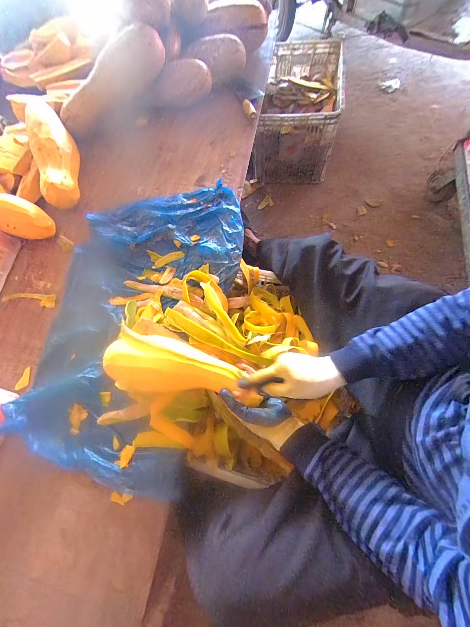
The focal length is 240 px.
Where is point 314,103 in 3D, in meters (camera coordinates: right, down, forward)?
(0.327, -0.867, 0.972)

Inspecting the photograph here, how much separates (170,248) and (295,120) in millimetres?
726

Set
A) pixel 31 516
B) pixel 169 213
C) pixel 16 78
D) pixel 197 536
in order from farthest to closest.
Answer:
pixel 16 78 → pixel 169 213 → pixel 31 516 → pixel 197 536

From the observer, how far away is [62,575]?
407 millimetres

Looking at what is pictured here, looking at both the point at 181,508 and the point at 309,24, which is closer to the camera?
the point at 181,508

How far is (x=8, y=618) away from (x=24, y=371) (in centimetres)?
42.5

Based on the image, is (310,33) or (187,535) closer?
(187,535)

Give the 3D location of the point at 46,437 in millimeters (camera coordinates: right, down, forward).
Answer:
(-382, 251, 477)

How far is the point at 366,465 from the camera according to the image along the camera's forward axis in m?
0.364

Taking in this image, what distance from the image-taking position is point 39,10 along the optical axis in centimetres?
105.4

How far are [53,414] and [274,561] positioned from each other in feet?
1.602

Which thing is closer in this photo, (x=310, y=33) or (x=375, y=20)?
(x=375, y=20)

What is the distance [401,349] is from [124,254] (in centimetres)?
64.7

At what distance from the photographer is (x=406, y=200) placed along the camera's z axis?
1.033 m

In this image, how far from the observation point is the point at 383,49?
146.1 centimetres

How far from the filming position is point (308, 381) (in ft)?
1.223

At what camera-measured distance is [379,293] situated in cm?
46.7

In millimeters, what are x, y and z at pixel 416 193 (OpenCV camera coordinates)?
(801, -528, 1039)

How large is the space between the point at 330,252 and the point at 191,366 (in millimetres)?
399

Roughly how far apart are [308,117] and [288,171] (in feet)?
0.972

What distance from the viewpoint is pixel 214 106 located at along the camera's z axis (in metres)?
0.859

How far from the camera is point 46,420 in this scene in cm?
48.8

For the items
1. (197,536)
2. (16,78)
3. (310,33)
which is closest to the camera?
(197,536)
